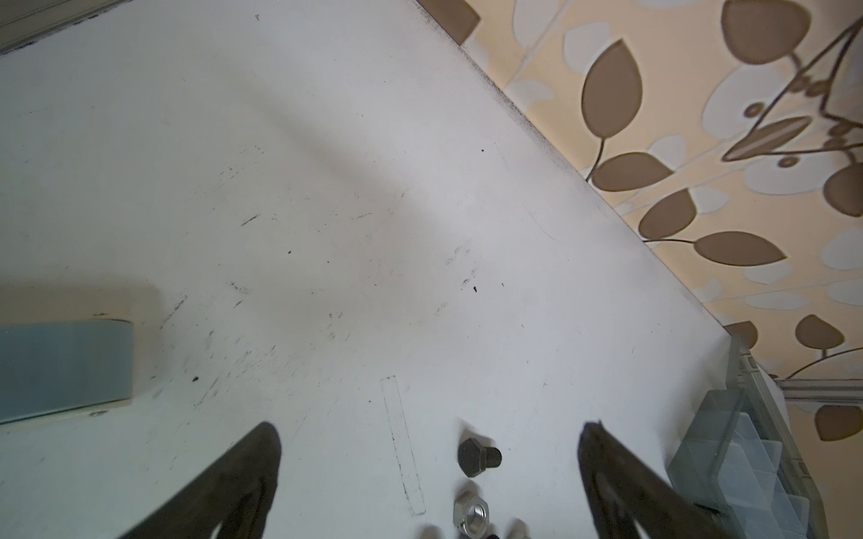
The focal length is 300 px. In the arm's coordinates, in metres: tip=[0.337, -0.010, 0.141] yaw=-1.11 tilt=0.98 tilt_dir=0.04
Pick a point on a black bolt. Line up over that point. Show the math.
Black bolt: at (478, 457)
Spot straight below the gripper: (324, 423)
Gap right in the picture ≈ 0.110 m
Gap up in the picture ≈ -0.024 m
Picture right, in the arm's axes = (cos(yaw), sin(yaw)) = (cos(-1.11), sin(-1.11)) = (0.445, -0.896)
Picture up, in the arm's axes = (-sin(yaw), cos(yaw)) = (0.896, 0.445)
Move = gap right · picture right + gap up · picture up = 0.110 · (0.445, -0.896) + (-0.024) · (0.896, 0.445) = (0.027, -0.109) m
Goal = tip + move = (0.337, -0.010) + (0.027, -0.109) = (0.364, -0.119) m
Distance to move = √(0.027² + (-0.109)²) = 0.112 m
Lined up already (within 0.02 m)? 0.112 ≥ 0.02, so no
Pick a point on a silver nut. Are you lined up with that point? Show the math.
Silver nut: at (472, 508)
Spot straight below the gripper: (324, 423)
Gap right in the picture ≈ 0.112 m
Gap up in the picture ≈ -0.056 m
Picture right, in the arm's axes = (cos(yaw), sin(yaw)) = (cos(-1.11), sin(-1.11)) = (0.445, -0.896)
Picture up, in the arm's axes = (-sin(yaw), cos(yaw)) = (0.896, 0.445)
Move = gap right · picture right + gap up · picture up = 0.112 · (0.445, -0.896) + (-0.056) · (0.896, 0.445) = (0.000, -0.125) m
Goal = tip + move = (0.337, -0.010) + (0.000, -0.125) = (0.337, -0.135) m
Distance to move = √(0.000² + (-0.125)²) = 0.125 m
Lined up (within 0.02 m)? 0.125 ≥ 0.02, so no
